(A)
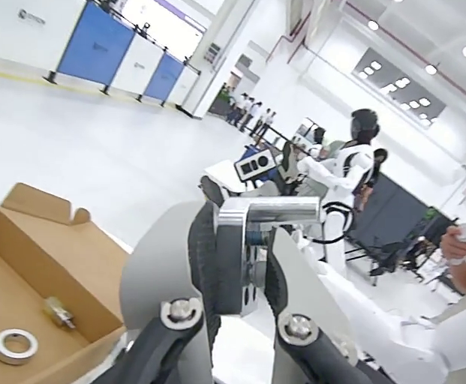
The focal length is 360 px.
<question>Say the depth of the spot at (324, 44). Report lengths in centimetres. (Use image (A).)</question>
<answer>723cm</answer>
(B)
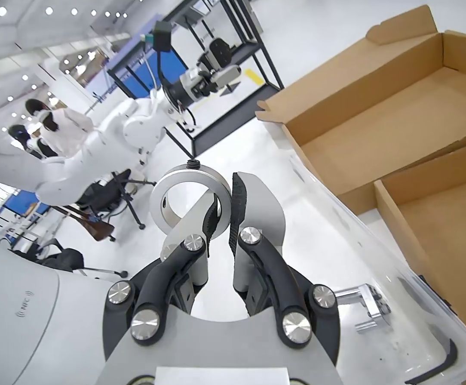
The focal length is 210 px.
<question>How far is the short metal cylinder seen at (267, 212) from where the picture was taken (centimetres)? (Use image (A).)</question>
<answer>13cm</answer>
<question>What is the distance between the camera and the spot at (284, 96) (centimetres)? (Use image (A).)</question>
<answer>744cm</answer>
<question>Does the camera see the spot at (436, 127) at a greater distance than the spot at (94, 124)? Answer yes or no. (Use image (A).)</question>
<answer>yes</answer>
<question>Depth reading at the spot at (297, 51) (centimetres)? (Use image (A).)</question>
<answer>736cm</answer>
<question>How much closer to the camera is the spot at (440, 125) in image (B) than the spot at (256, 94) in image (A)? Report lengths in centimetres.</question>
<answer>734cm</answer>
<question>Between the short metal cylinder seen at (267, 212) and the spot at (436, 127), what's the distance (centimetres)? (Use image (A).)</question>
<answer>765cm</answer>
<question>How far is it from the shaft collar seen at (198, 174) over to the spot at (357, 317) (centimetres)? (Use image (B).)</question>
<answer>25cm</answer>
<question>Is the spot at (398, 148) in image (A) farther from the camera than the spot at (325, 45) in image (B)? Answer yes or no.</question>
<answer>yes</answer>
